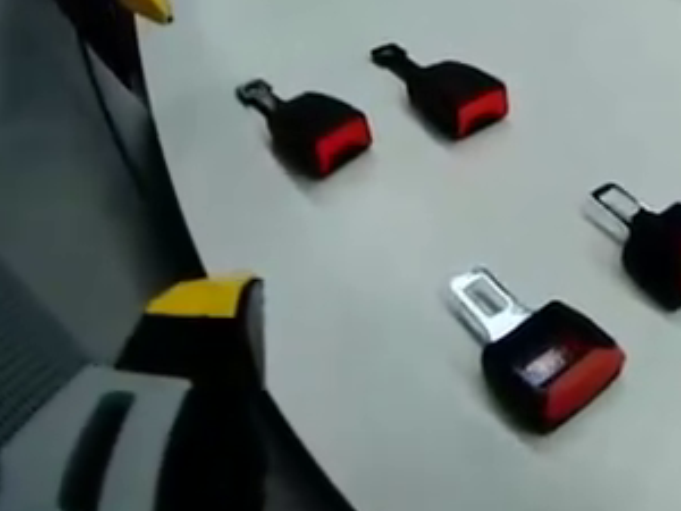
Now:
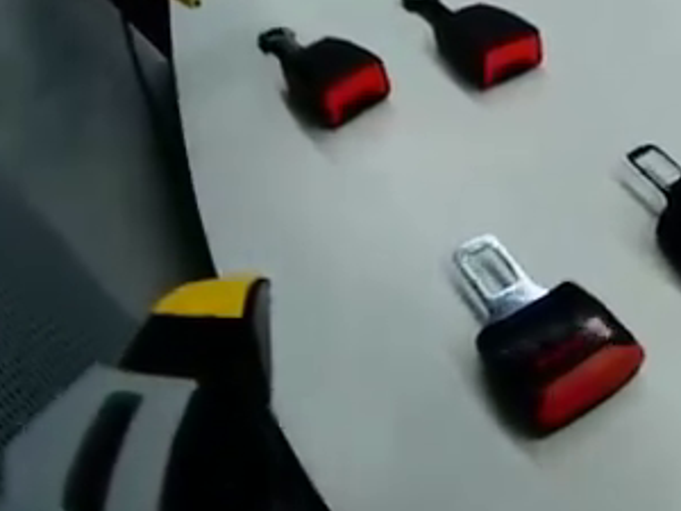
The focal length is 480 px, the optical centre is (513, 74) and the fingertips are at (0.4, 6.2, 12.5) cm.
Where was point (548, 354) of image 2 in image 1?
[547, 361]
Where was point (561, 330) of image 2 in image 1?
[554, 341]
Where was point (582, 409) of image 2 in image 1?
[577, 407]
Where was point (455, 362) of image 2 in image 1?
[459, 375]
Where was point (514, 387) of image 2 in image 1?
[517, 391]
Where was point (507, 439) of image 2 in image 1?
[512, 437]
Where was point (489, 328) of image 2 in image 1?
[490, 345]
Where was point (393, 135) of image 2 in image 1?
[378, 183]
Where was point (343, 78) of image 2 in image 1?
[330, 131]
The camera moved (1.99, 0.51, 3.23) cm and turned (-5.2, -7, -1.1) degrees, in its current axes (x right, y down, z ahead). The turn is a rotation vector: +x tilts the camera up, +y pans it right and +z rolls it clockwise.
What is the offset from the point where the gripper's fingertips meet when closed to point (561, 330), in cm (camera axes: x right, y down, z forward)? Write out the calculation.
Match in image 1: (554, 341)
Lens distortion: large, but it has little effect on this depth
Corrected for the turn = (554, 341) rotated by (5.2, 7, 1.1) degrees = (606, 292)
Parallax in x = 606 - 561 = 45 px
Pixels from centre = 606 - 513 = 93 px
Depth = (focal length · move right - pixels from centre · move ahead) / parallax = (480 · 1.99 - 93 · 3.23) / 45 = (955.2 - 300.39) / 45 = 654.81 / 45 = 14.6 cm
Right of the camera ≈ 1.6 cm
Down from the camera ≈ 8.7 cm
From the fingertips = (right, down, depth) - fingertips = (1.6, 8.7, 14.6) - (0.4, 6.2, 12.5) = (1.2, 2.5, 2.1) cm
Is that point where the fingertips would close? no
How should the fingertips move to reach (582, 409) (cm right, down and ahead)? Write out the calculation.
Match in image 1: (577, 407)
Lens distortion: too large to triangulate
Depth by eye ≈ 13.8 cm
Right of the camera ≈ 2.4 cm
Down from the camera ≈ 11.8 cm
From the fingertips = (right, down, depth) - fingertips = (2.4, 11.8, 13.8) - (0.4, 6.2, 12.5) = (2.0, 5.6, 1.3) cm
Is that point where the fingertips would close? no
